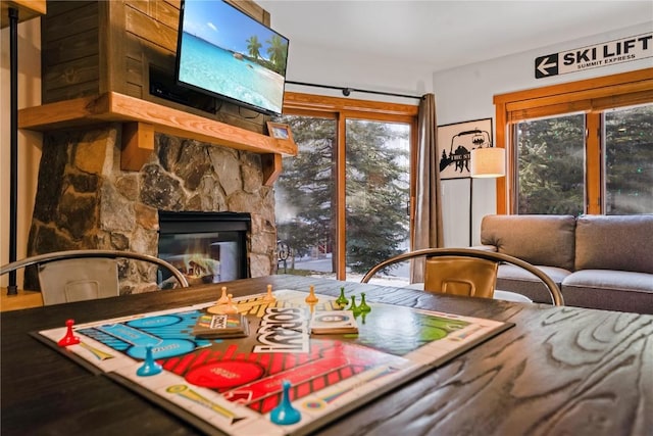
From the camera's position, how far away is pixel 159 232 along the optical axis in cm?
253

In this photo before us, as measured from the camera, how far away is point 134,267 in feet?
7.73

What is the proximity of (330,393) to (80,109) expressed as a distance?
2.13 metres

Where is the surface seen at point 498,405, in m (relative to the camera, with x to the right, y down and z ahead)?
(0.19, 0.21, 0.49)

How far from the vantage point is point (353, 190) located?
4480mm

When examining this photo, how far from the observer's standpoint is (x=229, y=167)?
3.00 m

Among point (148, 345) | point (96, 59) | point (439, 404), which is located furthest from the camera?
point (96, 59)

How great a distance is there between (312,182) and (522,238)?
1990mm

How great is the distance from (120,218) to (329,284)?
1437mm

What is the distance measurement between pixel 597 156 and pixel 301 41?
2.92 m

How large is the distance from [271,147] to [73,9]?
1383mm

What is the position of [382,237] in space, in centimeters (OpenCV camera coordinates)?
(60, 21, 462)

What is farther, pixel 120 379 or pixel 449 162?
pixel 449 162

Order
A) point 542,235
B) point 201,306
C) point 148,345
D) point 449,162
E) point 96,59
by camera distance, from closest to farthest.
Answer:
point 148,345, point 201,306, point 96,59, point 542,235, point 449,162

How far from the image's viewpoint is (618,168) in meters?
3.88

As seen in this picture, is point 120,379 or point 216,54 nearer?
point 120,379

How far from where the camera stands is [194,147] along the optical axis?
8.98ft

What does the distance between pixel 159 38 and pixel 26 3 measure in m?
0.66

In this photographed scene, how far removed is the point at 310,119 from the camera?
14.2 feet

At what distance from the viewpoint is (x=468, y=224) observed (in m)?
4.63

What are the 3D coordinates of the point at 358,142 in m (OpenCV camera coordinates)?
(0.34, -0.79, 4.54)

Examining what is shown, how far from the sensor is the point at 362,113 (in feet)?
14.9

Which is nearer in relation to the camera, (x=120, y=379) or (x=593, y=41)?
(x=120, y=379)
